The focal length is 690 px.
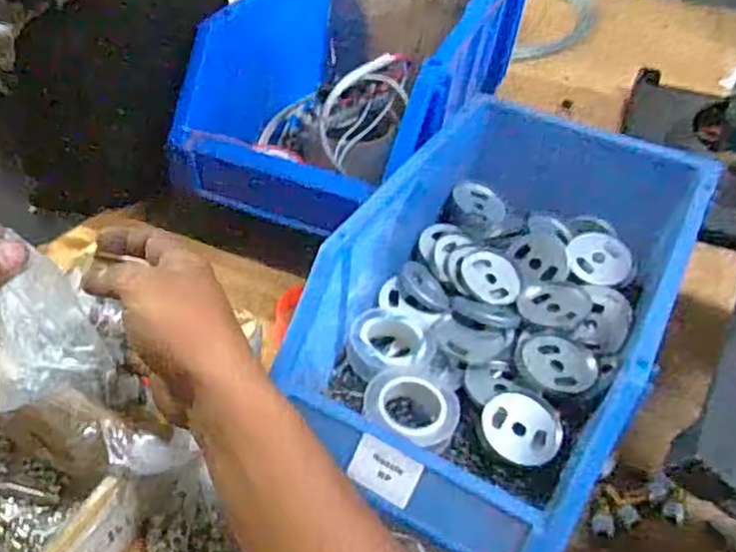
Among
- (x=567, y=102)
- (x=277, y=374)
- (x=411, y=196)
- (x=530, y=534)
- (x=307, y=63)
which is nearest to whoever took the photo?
(x=530, y=534)

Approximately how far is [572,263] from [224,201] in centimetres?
29.0

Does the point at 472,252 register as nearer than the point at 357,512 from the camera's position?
No

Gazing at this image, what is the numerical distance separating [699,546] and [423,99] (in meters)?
0.35

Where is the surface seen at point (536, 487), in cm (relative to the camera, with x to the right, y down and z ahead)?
(10.0, 13.0, 42.8)

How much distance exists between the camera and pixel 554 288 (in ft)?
1.79

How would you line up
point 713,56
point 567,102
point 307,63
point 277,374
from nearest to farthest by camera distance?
point 277,374, point 307,63, point 567,102, point 713,56

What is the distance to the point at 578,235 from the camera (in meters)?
0.60

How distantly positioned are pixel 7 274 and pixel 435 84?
0.33 meters

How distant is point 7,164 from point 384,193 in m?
0.33

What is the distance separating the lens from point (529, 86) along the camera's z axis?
92.4cm

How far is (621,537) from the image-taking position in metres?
0.43

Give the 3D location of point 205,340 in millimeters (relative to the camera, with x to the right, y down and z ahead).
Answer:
(-79, 32, 321)

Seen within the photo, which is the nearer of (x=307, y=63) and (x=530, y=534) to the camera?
(x=530, y=534)

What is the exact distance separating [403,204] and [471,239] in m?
0.09

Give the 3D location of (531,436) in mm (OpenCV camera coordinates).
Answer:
(105, 106, 461)

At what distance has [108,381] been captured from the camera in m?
0.40

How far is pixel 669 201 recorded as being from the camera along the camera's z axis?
1.850 ft

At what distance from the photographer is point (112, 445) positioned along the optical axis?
0.35 meters

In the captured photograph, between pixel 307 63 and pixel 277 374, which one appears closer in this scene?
pixel 277 374

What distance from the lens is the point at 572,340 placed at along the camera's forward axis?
52.4 centimetres

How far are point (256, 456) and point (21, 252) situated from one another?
163 millimetres

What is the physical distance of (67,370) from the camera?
370 millimetres
